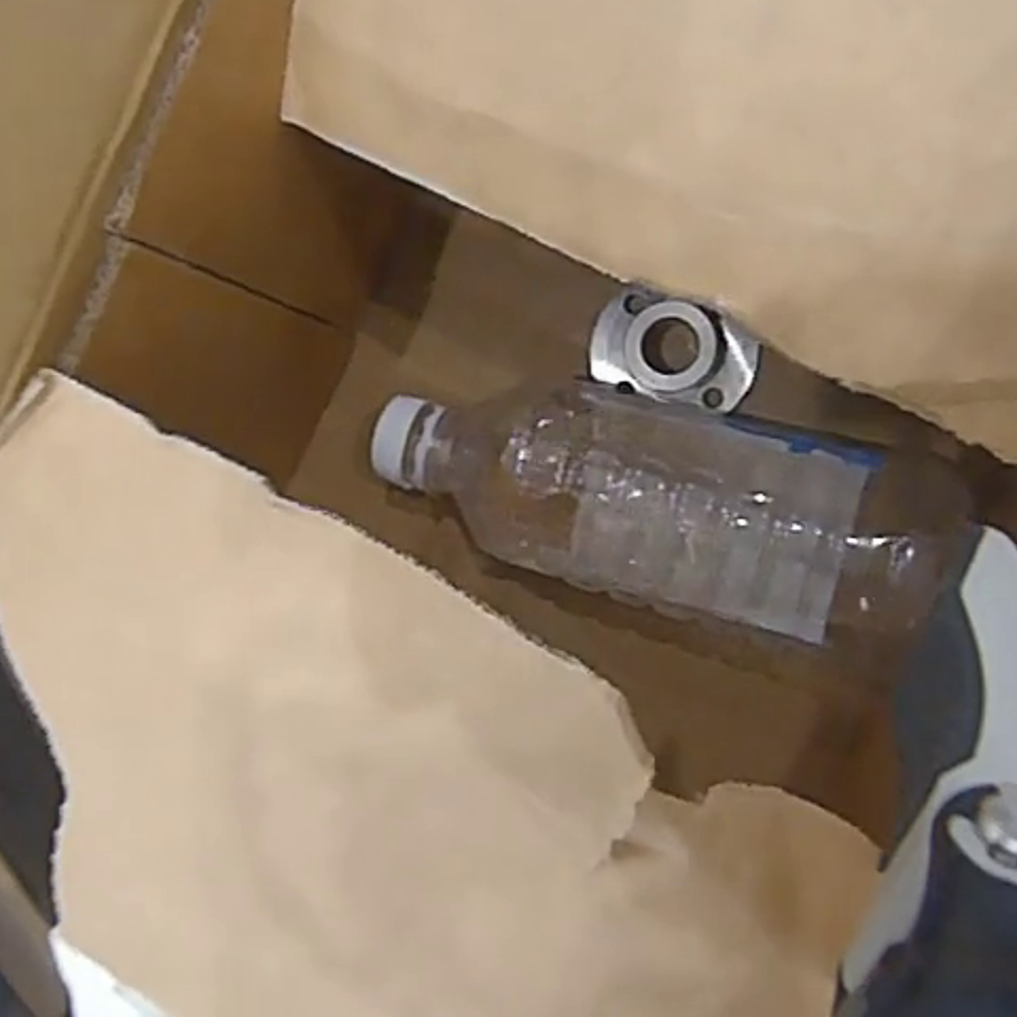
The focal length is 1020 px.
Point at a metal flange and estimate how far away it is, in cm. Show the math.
Location: (670, 350)
Endpoints: (592, 330), (756, 371)
Span in the image = sqrt((756 - 592)^2 + (371 - 330)^2) = 169 px
Physical span ≈ 5.5 cm
Distance = focal length * physical span / span in the image = 1020 * 5.5 / 169 = 33.2 cm
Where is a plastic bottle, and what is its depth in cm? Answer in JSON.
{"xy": [681, 541], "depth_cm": 31.5}
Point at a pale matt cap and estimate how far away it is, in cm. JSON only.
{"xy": [401, 439], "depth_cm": 33.2}
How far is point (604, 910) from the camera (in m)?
0.192
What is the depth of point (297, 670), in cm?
21.2
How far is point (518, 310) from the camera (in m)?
0.363
